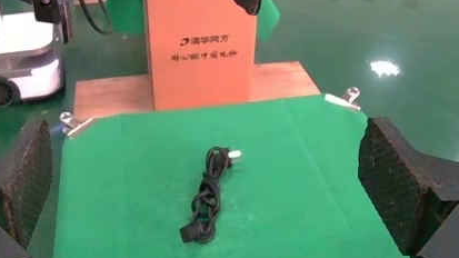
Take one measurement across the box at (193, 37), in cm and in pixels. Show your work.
True size: about 39.2 cm
Edges: (147, 40), (256, 35)
Apparent size = sqrt((256 - 147)^2 + (40 - 35)^2) = 109 px
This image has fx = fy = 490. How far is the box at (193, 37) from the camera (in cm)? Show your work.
Depth = focal length * true size / apparent size = 490 * 39.2 / 109 = 176.2 cm
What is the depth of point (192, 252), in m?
0.69
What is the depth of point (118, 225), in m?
0.73
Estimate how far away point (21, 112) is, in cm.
220.2
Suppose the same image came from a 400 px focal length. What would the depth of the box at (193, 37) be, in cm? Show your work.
Depth = focal length * true size / apparent size = 400 * 39.2 / 109 = 143.9 cm
